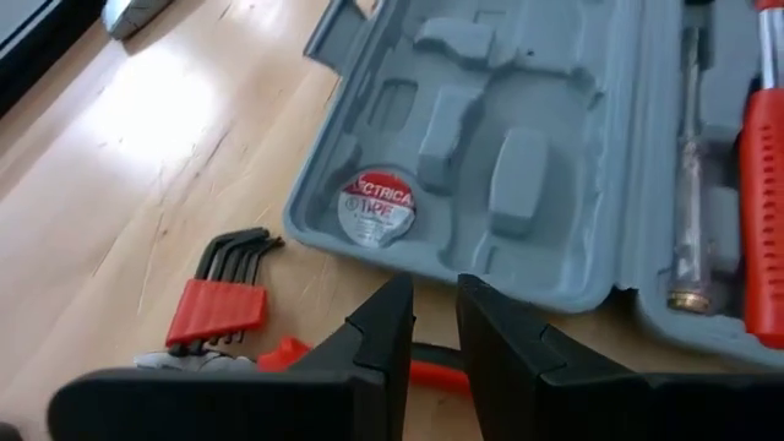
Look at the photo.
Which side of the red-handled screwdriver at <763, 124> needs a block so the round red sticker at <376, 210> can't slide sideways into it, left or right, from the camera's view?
Left

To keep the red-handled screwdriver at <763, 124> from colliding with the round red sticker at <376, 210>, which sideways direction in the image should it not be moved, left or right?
Left

